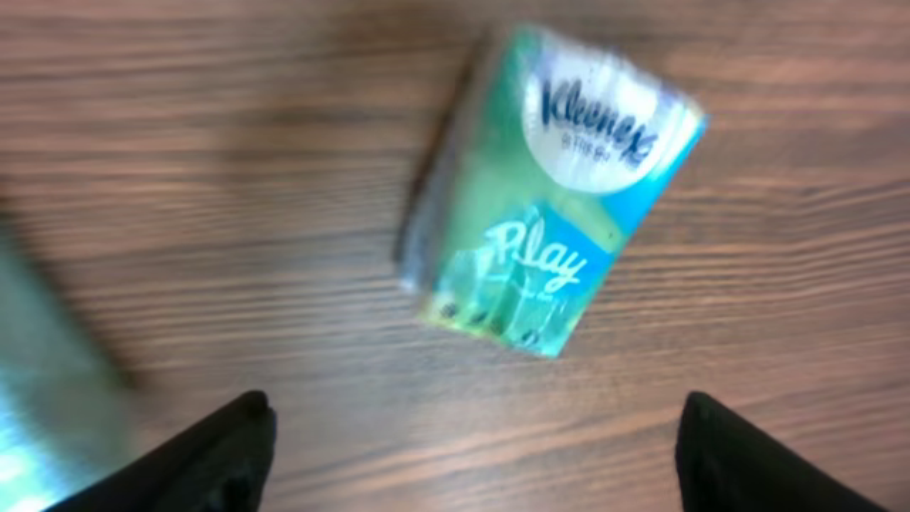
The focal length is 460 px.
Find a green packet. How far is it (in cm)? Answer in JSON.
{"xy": [570, 141], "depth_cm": 9.8}
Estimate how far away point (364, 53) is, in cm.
11.3
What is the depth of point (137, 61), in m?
0.11
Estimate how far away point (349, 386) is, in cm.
16.4
